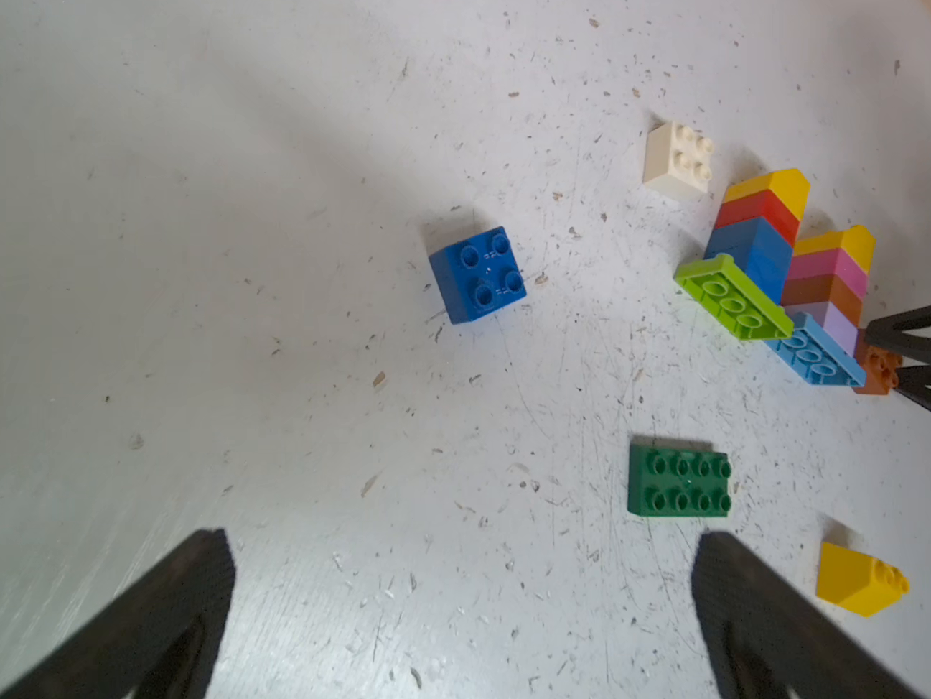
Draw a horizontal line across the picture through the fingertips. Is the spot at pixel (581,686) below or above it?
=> Below.
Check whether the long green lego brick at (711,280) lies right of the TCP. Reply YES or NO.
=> YES.
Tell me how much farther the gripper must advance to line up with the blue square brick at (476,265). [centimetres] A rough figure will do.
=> 12cm.
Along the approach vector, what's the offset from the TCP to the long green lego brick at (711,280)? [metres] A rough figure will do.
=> 0.18m.
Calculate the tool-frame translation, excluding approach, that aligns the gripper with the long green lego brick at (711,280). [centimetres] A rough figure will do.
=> Right by 14cm, then down by 3cm.
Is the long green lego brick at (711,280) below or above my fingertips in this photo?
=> Above.
